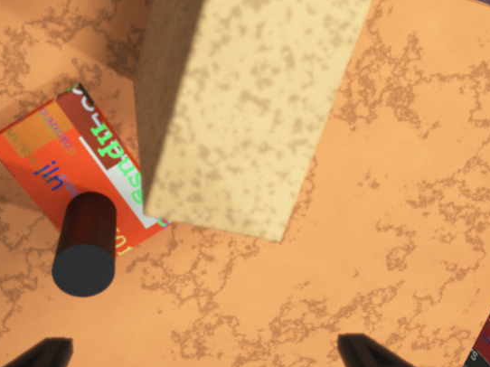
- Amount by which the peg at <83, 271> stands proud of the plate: 63 millimetres
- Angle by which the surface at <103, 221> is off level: 90 deg
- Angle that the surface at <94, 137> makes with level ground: 0 deg
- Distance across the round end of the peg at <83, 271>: 31 millimetres
